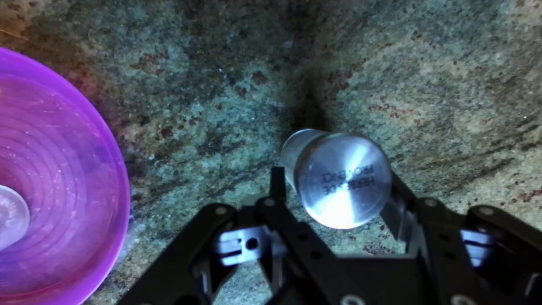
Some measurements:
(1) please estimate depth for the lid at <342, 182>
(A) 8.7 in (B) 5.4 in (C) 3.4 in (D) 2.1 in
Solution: B
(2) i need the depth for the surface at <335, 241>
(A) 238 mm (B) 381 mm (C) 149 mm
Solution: A
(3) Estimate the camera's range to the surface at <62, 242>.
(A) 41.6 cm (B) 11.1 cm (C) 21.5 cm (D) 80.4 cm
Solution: C
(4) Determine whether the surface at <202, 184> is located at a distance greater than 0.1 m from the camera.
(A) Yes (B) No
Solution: A
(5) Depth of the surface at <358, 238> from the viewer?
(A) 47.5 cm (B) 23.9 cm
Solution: B
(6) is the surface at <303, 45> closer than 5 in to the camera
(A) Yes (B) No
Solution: B
